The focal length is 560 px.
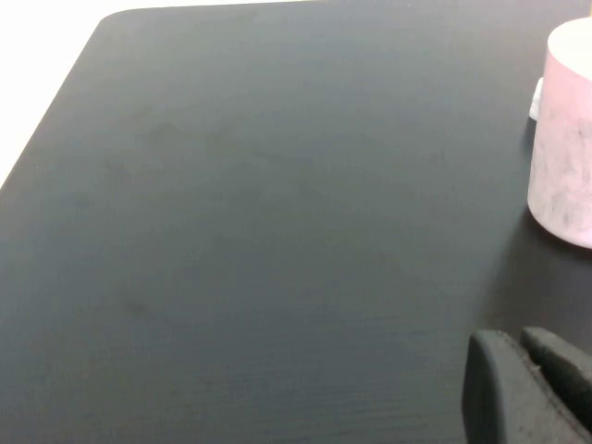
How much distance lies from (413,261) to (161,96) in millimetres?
244

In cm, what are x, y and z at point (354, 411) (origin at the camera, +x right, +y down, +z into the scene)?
(2.2, 7.2, 22.1)

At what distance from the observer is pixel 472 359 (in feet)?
0.374

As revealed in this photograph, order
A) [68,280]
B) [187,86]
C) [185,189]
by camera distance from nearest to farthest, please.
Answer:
[68,280] → [185,189] → [187,86]

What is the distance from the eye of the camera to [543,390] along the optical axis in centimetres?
8.9

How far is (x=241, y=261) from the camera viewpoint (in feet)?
0.937

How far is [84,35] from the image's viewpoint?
53.6 centimetres

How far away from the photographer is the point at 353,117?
0.385 meters

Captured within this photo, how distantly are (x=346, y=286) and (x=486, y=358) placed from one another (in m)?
0.167

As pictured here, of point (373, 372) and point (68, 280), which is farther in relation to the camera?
point (68, 280)

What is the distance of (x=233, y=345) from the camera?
0.810 ft

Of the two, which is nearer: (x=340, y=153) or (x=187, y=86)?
(x=340, y=153)

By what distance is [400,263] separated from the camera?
280 millimetres

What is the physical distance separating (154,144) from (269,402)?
8.32 inches

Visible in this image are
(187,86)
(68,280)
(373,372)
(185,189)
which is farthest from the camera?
(187,86)

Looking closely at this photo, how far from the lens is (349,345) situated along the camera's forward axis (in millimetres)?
244

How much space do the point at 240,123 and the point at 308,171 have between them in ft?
0.252

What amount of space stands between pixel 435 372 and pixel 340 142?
174 millimetres

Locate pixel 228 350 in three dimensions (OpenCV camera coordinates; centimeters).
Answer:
(-3.0, 5.3, 24.5)

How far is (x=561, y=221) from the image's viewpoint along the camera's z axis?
0.291 m

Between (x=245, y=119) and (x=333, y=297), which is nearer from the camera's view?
(x=333, y=297)

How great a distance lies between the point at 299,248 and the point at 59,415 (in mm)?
132

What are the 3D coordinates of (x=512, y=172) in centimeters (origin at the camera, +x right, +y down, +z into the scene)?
(12.5, -3.2, 33.1)
